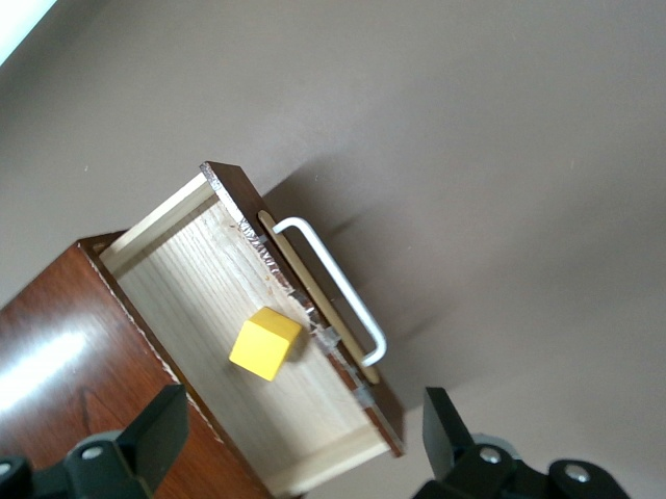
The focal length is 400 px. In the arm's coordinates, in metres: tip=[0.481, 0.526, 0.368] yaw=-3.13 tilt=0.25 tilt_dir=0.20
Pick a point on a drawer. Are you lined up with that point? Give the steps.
Drawer: pixel (200, 264)
Spot straight below the gripper: (395, 251)
Gap right in the image ≈ -0.206 m
Gap up in the image ≈ -0.001 m
Image right, in the arm's axes = (cos(yaw), sin(yaw)) = (cos(-3.13), sin(-3.13)) = (-1.000, -0.012)
Image up, in the arm's axes = (-sin(yaw), cos(yaw)) = (0.012, -1.000)
Move = gap right × image right + gap up × image up = -0.206 × (-1.000, -0.012) + (-0.001) × (0.012, -1.000) = (0.206, 0.003) m
New position = tip + move = (0.481, 0.526) + (0.206, 0.003) = (0.687, 0.529) m
Length of the move = √(0.206² + 0.003²) = 0.206 m
Lined up (within 0.02 m)? 0.206 ≥ 0.02, so no
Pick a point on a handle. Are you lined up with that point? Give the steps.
Handle: pixel (373, 358)
Spot straight below the gripper: (395, 251)
Gap right in the image ≈ -0.007 m
Gap up in the image ≈ -0.084 m
Image right, in the arm's axes = (cos(yaw), sin(yaw)) = (cos(-3.13), sin(-3.13)) = (-1.000, -0.012)
Image up, in the arm's axes = (-sin(yaw), cos(yaw)) = (0.012, -1.000)
Move = gap right × image right + gap up × image up = -0.007 × (-1.000, -0.012) + (-0.084) × (0.012, -1.000) = (0.006, 0.084) m
New position = tip + move = (0.481, 0.526) + (0.006, 0.084) = (0.487, 0.610) m
Length of the move = √(0.006² + 0.084²) = 0.084 m
Lined up (within 0.02 m)? 0.084 ≥ 0.02, so no
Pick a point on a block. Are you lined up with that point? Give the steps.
Block: pixel (264, 342)
Spot straight below the gripper: (395, 251)
Gap right in the image ≈ -0.112 m
Gap up in the image ≈ -0.068 m
Image right, in the arm's axes = (cos(yaw), sin(yaw)) = (cos(-3.13), sin(-3.13)) = (-1.000, -0.012)
Image up, in the arm's axes = (-sin(yaw), cos(yaw)) = (0.012, -1.000)
Move = gap right × image right + gap up × image up = -0.112 × (-1.000, -0.012) + (-0.068) × (0.012, -1.000) = (0.111, 0.069) m
New position = tip + move = (0.481, 0.526) + (0.111, 0.069) = (0.592, 0.595) m
Length of the move = √(0.111² + 0.069²) = 0.131 m
Lined up (within 0.02 m)? 0.131 ≥ 0.02, so no
